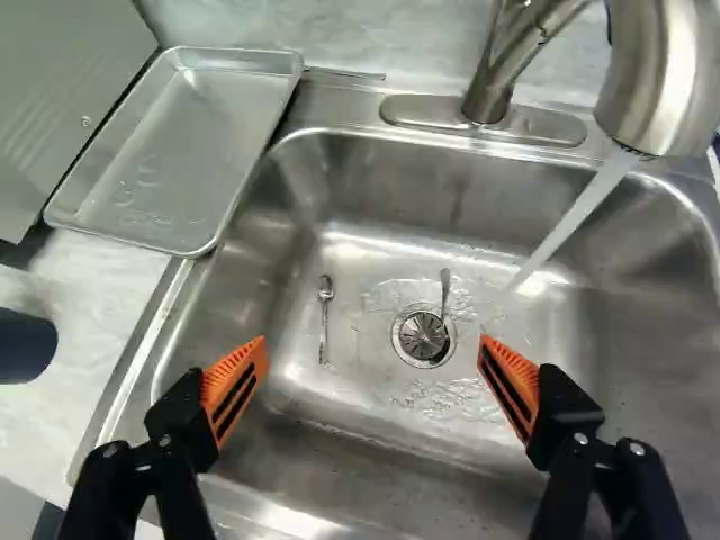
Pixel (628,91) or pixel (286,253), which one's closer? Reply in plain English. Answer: Pixel (628,91) is the nearer one.
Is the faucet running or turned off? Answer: The faucet is running.
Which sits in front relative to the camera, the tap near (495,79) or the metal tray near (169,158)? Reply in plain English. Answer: The tap is nearer the lens.
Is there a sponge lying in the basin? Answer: No, there is not.
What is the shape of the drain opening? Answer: Round
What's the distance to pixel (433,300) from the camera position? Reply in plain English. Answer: 0.456 m or so.
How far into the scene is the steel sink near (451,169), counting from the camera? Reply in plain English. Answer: 0.341 m, roughly.
